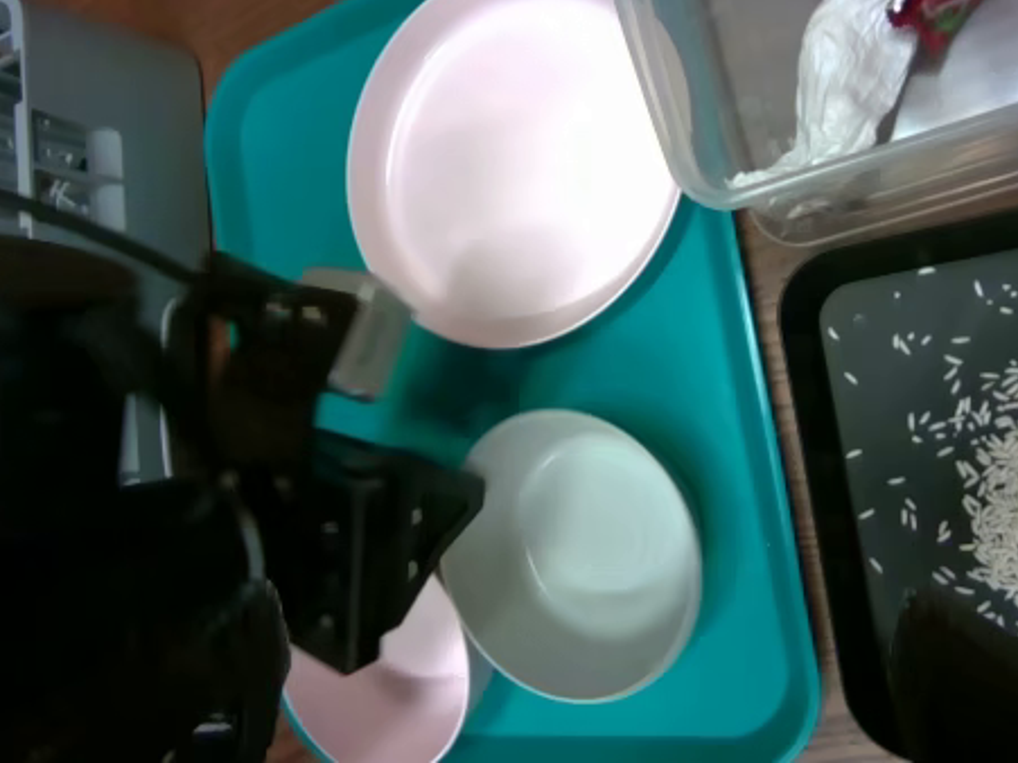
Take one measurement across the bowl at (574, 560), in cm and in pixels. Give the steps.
Actual size ≈ 11.7 cm
Edge pixels: (543, 693), (610, 426)
Size in the image = √((610 - 543)² + (693 - 426)²) = 275 px
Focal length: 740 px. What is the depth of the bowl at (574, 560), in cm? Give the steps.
Depth = focal length × actual size / size in the image = 740 × 11.7 / 275 = 31.5 cm
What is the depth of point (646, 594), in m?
0.33
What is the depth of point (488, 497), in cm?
34.5
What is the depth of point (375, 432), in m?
0.41
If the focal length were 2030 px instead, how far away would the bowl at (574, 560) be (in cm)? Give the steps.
Depth = focal length × actual size / size in the image = 2030 × 11.7 / 275 = 86.4 cm
